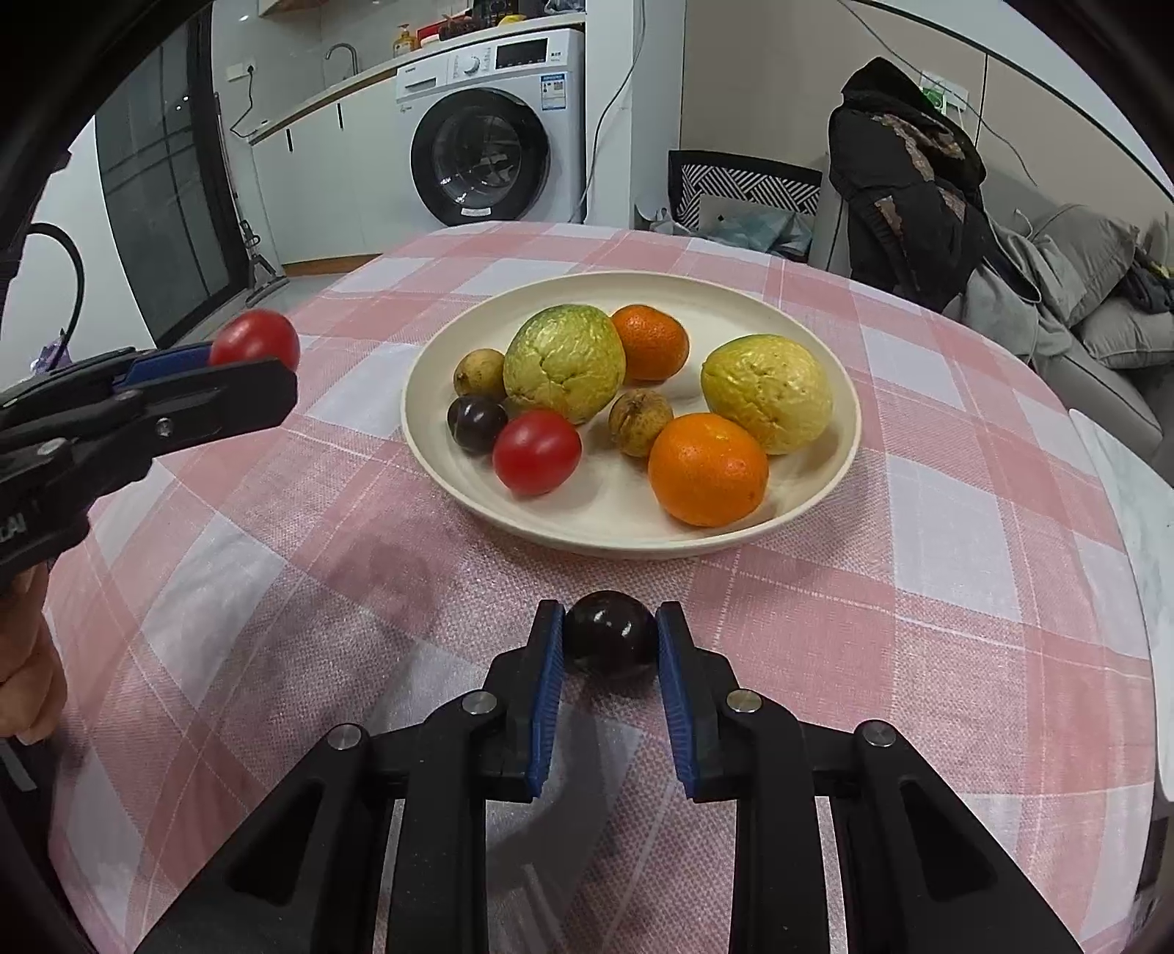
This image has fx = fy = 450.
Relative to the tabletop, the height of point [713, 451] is 3 cm.
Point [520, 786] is 5 cm above the tabletop.
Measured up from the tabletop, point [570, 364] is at 4 cm.
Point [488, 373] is 3 cm above the tabletop.
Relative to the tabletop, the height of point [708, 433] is 3 cm.
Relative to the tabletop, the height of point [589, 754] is 0 cm.
